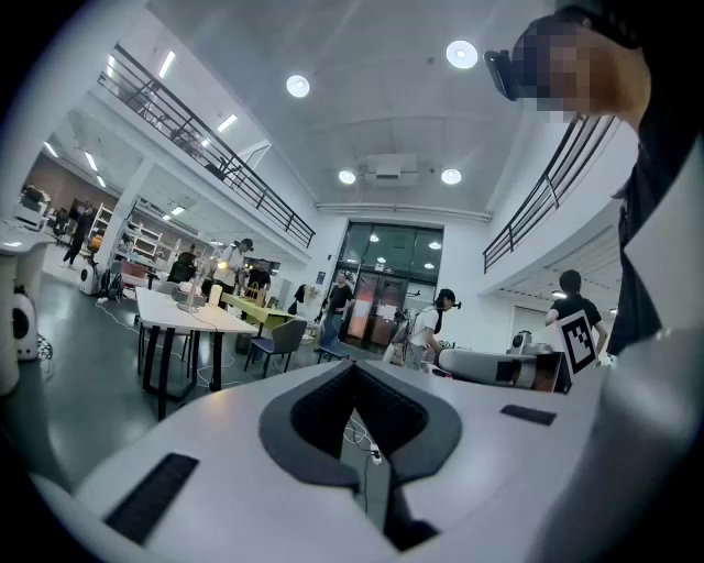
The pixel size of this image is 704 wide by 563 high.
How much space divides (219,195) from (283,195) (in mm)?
2205

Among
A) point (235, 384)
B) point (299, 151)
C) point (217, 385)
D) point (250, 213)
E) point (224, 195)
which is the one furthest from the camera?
point (299, 151)

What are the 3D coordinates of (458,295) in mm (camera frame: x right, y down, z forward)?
(3101, 402, 4371)

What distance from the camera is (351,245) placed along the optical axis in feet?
20.031

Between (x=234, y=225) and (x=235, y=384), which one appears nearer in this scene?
(x=235, y=384)

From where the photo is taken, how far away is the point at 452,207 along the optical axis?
5.021 meters

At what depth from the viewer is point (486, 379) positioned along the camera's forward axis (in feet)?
0.398

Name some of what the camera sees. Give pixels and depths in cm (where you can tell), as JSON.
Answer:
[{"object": "glowing lamp", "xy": [221, 264], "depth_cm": 99.8}, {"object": "distant white table", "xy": [187, 317]}]

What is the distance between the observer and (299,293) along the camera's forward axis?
5507mm

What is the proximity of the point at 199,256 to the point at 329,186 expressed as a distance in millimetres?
5137

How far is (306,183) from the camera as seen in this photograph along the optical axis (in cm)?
523.8

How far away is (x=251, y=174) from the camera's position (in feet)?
11.361

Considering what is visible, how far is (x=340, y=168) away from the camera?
511.6cm

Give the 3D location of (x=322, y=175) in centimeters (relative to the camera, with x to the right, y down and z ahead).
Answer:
(-108.1, -397.6, 556.2)

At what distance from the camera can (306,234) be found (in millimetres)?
5997

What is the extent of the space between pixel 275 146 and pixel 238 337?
16.276ft

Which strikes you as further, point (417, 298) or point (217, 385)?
point (417, 298)

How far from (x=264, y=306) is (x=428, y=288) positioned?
450.6cm
